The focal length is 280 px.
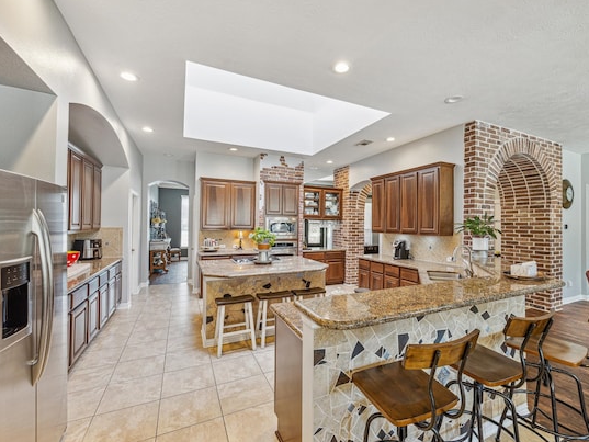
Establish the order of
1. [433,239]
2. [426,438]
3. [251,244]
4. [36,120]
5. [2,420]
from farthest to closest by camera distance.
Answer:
[251,244] > [433,239] > [36,120] > [426,438] > [2,420]

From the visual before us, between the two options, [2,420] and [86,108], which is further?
[86,108]

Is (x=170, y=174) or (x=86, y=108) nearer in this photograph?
(x=86, y=108)

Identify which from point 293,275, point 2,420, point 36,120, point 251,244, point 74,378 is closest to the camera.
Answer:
point 2,420

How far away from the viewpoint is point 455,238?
161 inches

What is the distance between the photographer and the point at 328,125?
5.20 m

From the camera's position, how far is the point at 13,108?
1.99 m

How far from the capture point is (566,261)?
16.1ft

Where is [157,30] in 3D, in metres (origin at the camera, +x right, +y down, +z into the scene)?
(-1.03, -1.45, 2.24)

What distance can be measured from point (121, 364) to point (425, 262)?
4.35 m

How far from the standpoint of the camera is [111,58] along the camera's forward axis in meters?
2.65

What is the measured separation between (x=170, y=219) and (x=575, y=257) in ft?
40.5

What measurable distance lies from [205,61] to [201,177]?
3.49 metres

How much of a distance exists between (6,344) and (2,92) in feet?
5.36

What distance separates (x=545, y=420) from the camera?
203cm

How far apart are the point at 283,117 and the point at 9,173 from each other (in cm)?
461

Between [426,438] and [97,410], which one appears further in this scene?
[97,410]

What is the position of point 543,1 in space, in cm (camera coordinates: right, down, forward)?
(161, -141, 172)

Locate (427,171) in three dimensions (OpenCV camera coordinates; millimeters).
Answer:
(2042, -756, 4210)

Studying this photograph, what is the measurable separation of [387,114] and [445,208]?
1607 mm

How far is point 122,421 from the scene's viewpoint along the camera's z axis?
2175mm

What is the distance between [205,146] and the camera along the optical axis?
5.49 meters

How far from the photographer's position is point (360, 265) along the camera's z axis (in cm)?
553
